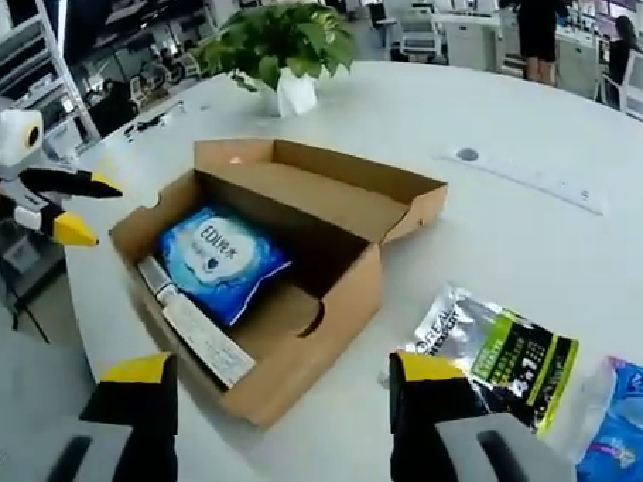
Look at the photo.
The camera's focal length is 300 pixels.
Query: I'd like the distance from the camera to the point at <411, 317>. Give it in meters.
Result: I'd estimate 0.263 m.
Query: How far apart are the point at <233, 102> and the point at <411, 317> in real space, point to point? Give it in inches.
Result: Roughly 37.8 in in a straight line.
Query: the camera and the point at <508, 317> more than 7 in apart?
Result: Yes
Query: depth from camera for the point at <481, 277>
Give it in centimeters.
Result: Approximately 27.5 cm.
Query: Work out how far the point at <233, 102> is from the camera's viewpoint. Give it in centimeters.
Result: 93.9 cm.
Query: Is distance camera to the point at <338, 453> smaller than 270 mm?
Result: Yes
